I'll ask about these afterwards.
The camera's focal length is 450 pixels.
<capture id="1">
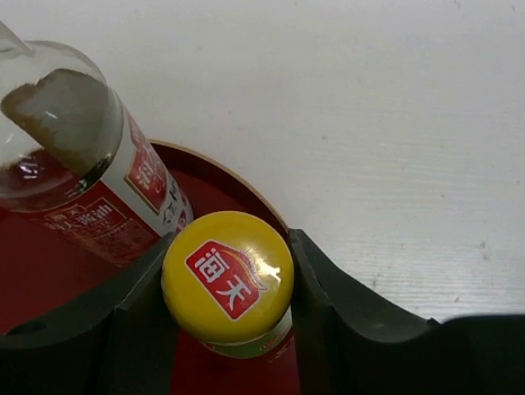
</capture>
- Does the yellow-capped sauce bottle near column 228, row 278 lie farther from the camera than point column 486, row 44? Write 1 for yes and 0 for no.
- 0
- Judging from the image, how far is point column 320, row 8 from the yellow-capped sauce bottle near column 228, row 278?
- Roughly 0.329 meters in a straight line.
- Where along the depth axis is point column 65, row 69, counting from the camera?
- Maybe 0.146 meters.
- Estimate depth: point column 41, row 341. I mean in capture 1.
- I'd estimate 0.062 meters.
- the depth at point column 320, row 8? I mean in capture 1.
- The depth is 0.376 meters.
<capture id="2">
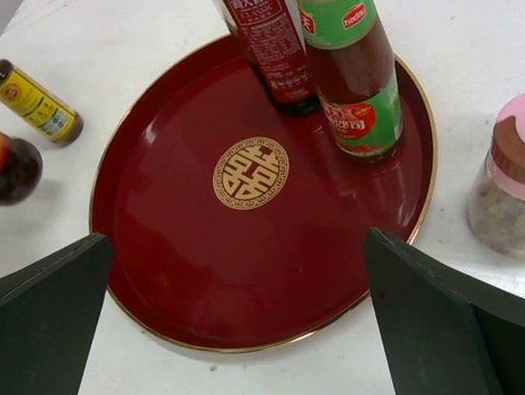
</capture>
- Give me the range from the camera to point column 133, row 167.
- Depth: 0.435 meters.
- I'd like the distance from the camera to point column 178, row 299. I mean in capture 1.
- I'd estimate 0.107 meters.
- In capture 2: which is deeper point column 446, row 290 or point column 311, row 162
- Point column 311, row 162 is further away.
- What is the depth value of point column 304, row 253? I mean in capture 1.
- That's 0.117 meters.
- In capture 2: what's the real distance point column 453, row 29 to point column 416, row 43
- Estimated: 0.032 meters.
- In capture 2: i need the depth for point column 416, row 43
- Point column 416, row 43 sits about 0.384 meters away.
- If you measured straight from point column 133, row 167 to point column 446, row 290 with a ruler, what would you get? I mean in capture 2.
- Straight line: 0.385 meters.
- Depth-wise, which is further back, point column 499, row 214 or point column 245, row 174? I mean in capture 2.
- Point column 245, row 174 is deeper.
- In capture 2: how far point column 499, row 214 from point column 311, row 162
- About 0.152 meters, straight-line.
